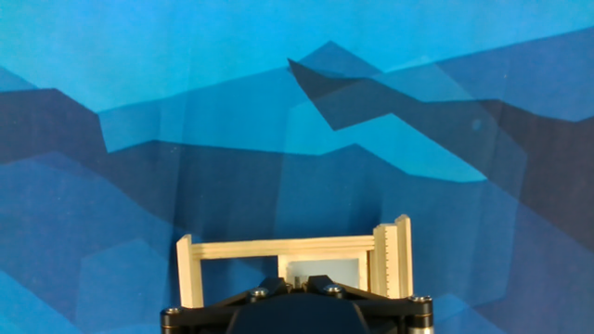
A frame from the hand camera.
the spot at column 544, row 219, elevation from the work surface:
0 inches
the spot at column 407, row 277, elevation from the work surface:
1 inch
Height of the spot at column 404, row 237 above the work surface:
1 inch
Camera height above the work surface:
11 inches
